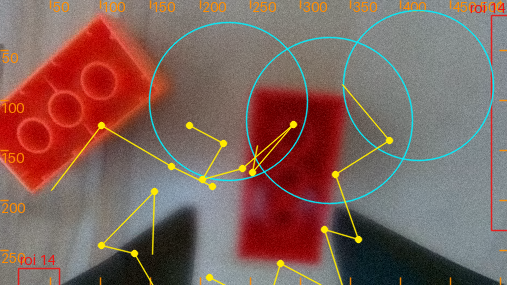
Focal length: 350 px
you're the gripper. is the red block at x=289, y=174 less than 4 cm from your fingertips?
Yes
